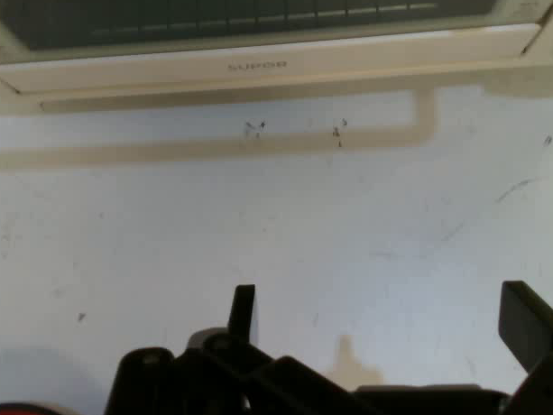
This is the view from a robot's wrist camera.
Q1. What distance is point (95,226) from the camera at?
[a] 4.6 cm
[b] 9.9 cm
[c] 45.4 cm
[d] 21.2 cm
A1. c

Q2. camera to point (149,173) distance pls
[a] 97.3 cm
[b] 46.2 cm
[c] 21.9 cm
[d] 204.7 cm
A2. b

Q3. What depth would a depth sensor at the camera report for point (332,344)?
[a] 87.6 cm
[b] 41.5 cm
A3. b

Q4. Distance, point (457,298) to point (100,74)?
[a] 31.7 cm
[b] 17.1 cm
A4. a

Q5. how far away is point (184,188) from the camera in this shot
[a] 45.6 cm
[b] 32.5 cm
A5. a

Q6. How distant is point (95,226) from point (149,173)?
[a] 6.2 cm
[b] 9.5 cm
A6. a

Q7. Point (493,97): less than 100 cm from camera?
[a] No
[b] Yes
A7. b

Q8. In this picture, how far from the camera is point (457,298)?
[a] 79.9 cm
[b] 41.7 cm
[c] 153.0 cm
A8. b

